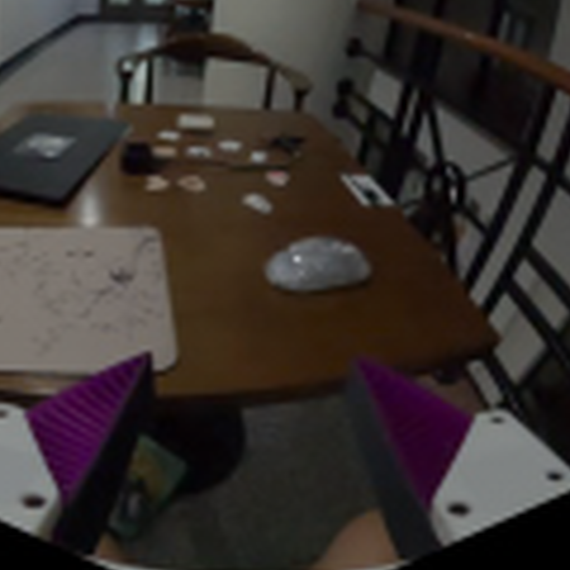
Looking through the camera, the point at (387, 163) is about 1.480m away.
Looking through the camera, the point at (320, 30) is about 1.499m away.
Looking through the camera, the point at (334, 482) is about 1.074m away.
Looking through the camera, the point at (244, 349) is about 0.381m away.
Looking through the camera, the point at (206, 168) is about 0.632m away.
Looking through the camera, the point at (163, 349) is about 0.360m away.
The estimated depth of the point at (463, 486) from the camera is 0.082m.
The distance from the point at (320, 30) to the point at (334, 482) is 1.663m.
